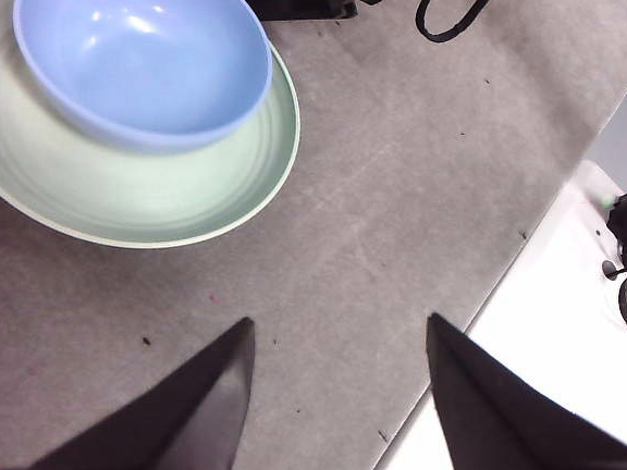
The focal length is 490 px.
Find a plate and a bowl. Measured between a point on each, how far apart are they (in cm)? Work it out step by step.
Plate: pixel (100, 194), depth ≈ 27.9 cm
Bowl: pixel (146, 50), depth ≈ 31.6 cm
Gap in the image plane ≈ 9.3 cm
Depth gap = 31.6 − 27.9 = 3.7 cm
Total distance = √(gap in the image plane² + depth gap²) = √(9.3² + 3.7²) = 10.0 cm
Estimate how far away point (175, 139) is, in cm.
27.3
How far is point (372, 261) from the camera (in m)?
0.365
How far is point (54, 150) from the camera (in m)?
0.273
